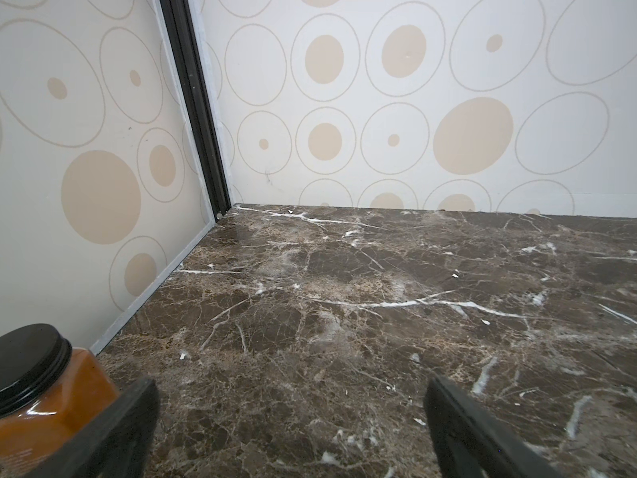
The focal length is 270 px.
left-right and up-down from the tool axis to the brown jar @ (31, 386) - left 12 cm, down 3 cm
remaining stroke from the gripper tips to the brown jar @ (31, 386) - 2 cm
